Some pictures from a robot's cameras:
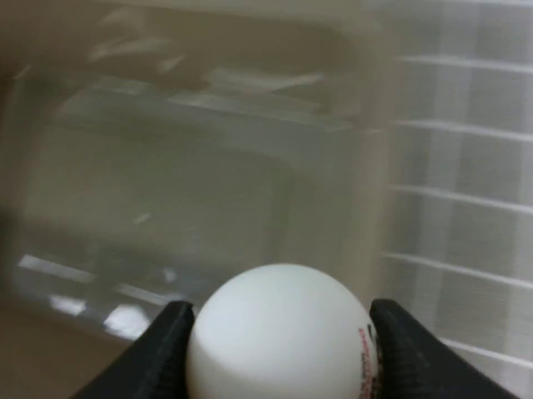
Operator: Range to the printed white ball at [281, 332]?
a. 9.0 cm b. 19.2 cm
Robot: a. 9.0 cm
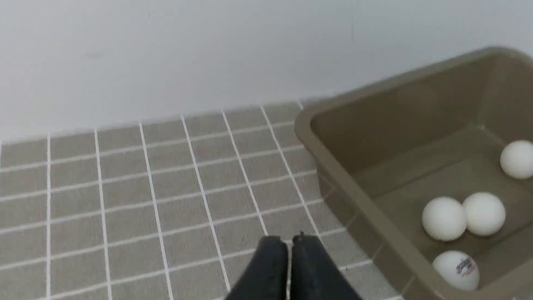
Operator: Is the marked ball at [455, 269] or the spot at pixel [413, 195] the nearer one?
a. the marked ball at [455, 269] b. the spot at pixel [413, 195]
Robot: a. the marked ball at [455, 269]
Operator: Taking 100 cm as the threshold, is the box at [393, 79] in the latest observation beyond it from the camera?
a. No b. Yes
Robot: a. No
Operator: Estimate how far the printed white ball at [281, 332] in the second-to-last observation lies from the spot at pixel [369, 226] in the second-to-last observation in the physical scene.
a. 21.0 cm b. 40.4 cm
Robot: a. 21.0 cm
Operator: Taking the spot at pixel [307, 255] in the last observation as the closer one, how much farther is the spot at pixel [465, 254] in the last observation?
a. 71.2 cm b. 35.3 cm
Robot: b. 35.3 cm
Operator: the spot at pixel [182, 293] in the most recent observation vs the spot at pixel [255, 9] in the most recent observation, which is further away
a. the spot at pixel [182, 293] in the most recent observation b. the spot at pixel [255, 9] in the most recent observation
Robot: b. the spot at pixel [255, 9] in the most recent observation
